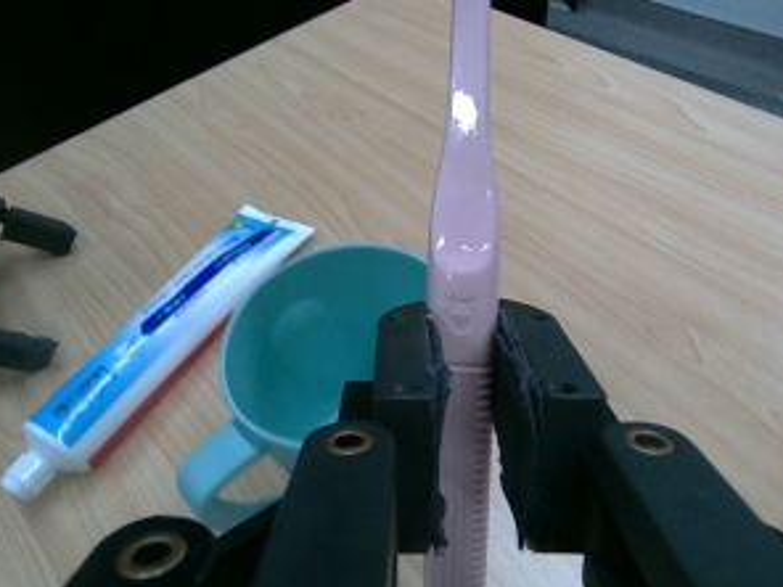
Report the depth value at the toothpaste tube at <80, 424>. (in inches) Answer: Depth: 10.7 inches.
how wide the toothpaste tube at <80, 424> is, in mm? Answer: Just about 36 millimeters.
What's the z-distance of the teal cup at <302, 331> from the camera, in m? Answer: Depth: 0.242 meters.
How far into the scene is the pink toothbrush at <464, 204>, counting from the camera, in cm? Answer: Its depth is about 9.7 centimeters.
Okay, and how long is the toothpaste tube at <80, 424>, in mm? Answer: Approximately 208 millimeters.
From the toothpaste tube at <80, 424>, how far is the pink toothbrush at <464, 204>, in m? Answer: Just about 0.251 meters.
